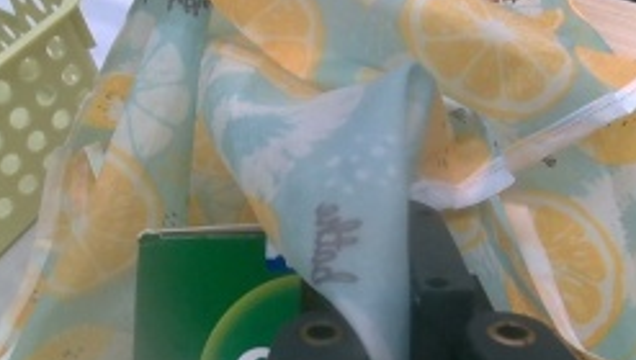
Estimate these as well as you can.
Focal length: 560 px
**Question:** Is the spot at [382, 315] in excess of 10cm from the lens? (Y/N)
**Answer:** N

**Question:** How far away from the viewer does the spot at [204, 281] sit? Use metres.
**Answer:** 0.121

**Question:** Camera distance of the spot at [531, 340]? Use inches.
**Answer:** 2.6

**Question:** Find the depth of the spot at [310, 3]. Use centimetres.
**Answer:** 16.9

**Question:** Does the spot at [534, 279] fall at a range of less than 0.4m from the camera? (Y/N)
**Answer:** Y

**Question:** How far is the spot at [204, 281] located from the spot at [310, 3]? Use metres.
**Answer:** 0.091

